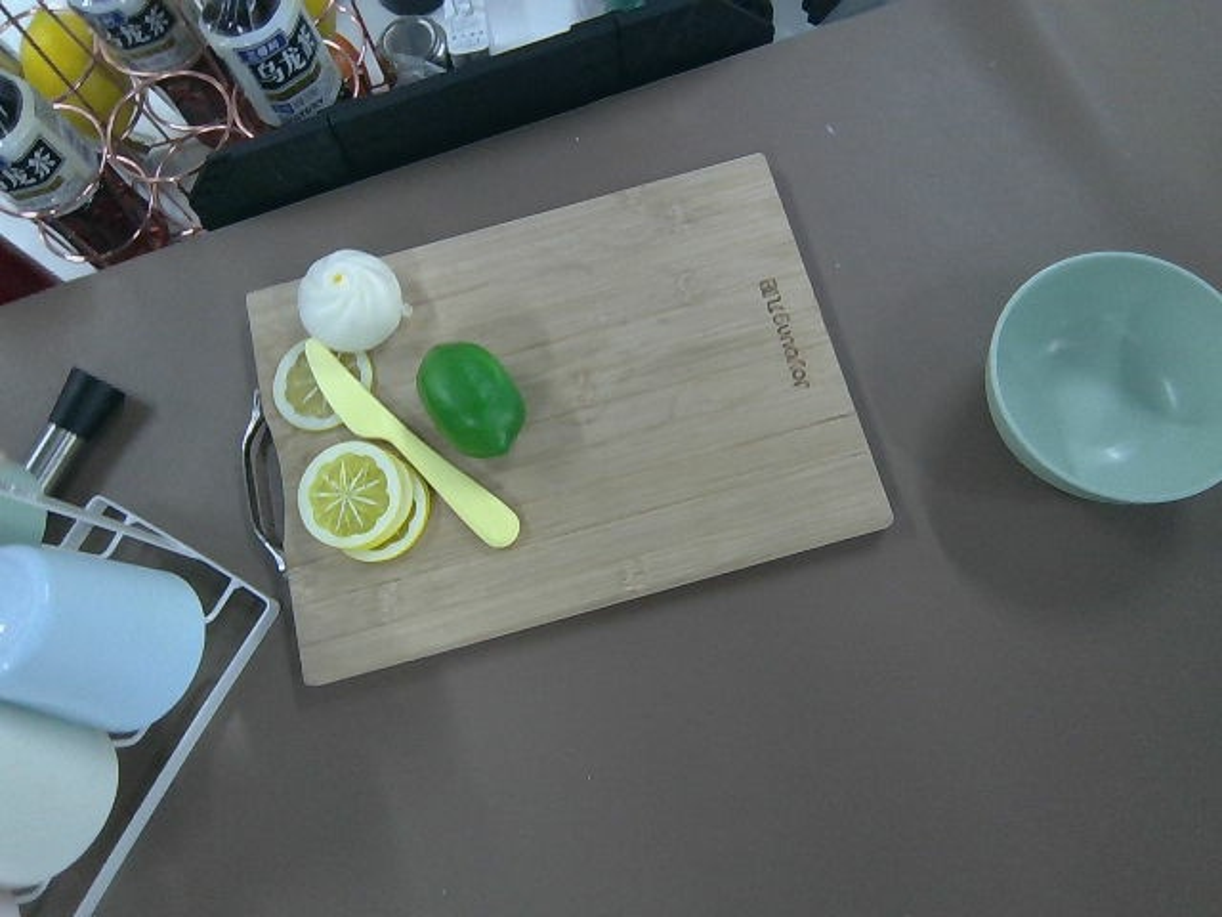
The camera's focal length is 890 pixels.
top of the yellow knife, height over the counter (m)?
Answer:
0.026 metres.
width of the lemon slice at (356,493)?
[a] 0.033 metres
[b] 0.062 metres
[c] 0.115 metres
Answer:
b
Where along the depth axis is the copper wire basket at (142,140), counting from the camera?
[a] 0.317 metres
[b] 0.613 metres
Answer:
b
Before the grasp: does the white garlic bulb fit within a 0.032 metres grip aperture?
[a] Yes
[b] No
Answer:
b
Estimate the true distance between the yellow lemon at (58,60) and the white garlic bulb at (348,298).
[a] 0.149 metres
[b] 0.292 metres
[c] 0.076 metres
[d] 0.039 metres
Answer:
b
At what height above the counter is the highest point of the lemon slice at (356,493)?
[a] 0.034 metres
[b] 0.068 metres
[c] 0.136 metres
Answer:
a
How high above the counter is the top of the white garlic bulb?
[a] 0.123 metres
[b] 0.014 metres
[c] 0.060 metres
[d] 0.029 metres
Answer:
c
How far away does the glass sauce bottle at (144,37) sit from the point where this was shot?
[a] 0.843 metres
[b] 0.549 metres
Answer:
b
